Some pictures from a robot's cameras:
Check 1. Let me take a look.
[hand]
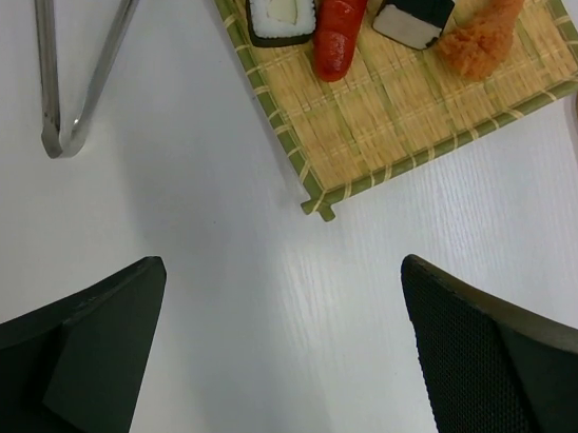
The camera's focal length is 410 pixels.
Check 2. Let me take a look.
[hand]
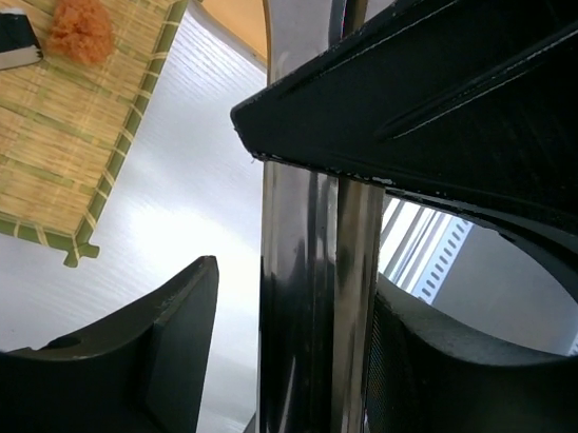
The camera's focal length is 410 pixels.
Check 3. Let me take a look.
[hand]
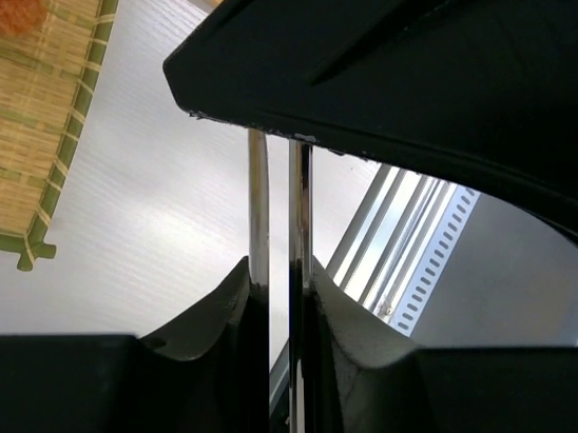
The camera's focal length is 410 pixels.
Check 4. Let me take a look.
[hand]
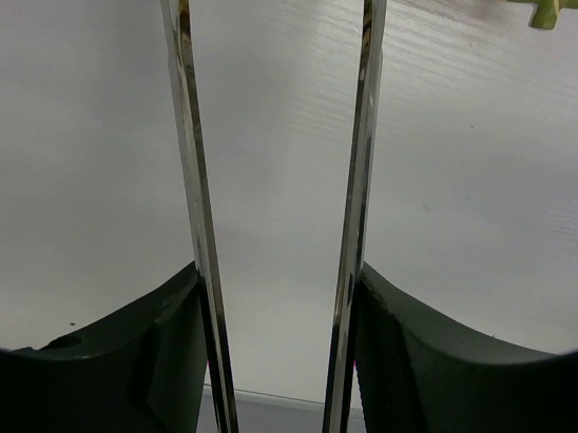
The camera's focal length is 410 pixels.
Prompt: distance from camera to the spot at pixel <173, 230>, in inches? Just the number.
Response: 9.0

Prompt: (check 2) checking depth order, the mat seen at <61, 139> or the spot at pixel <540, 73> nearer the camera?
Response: spot at pixel <540, 73>

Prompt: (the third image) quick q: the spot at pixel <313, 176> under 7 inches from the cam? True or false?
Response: False.

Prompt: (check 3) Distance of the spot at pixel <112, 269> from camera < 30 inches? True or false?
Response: True.

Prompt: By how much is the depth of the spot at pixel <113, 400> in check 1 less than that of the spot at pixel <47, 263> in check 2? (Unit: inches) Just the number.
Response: 7.0

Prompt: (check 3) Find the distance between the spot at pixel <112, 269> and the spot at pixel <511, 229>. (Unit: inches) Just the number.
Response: 17.7

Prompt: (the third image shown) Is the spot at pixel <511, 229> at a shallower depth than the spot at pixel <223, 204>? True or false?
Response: False.

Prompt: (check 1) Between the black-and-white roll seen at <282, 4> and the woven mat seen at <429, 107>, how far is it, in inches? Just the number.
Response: 4.8

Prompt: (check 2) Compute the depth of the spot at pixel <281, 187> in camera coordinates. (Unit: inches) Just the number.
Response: 4.1

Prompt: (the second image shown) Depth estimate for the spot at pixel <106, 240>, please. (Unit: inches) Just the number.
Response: 11.9

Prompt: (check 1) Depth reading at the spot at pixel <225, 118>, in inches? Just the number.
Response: 11.2

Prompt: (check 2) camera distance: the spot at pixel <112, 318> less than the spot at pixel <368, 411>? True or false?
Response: True.

